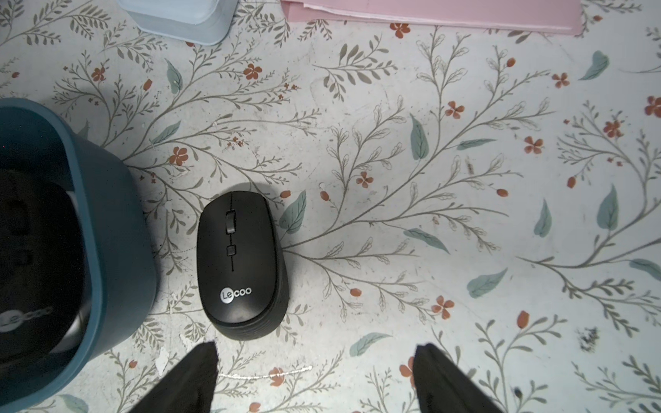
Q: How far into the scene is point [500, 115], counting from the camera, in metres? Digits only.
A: 0.210
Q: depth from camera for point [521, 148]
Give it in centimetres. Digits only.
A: 20.6
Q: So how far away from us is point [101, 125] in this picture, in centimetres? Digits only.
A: 21.6
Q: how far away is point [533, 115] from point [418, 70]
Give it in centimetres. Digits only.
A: 9.4
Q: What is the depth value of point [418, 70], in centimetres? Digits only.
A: 21.7
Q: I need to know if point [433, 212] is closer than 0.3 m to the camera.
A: Yes.
